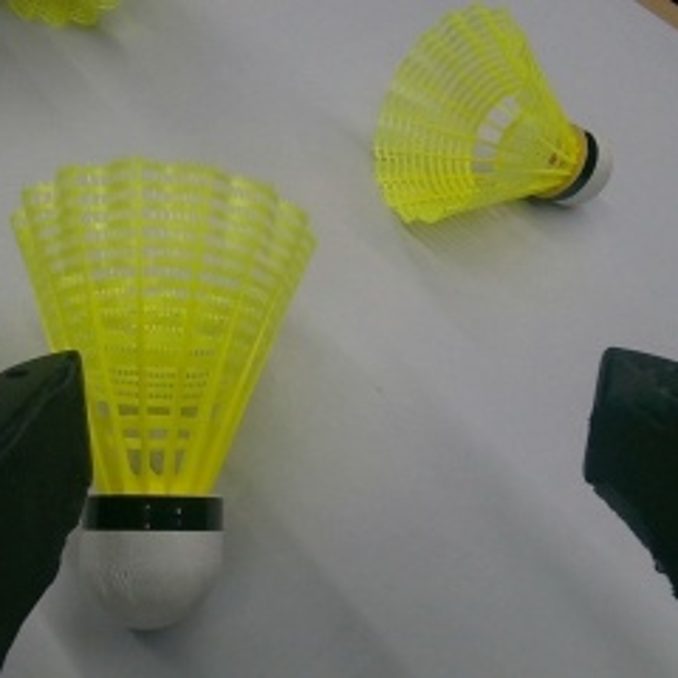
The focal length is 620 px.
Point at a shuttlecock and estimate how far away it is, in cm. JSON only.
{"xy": [481, 145], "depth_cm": 22.1}
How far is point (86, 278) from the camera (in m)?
0.111
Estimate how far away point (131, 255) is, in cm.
11.0
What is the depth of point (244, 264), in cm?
11.6
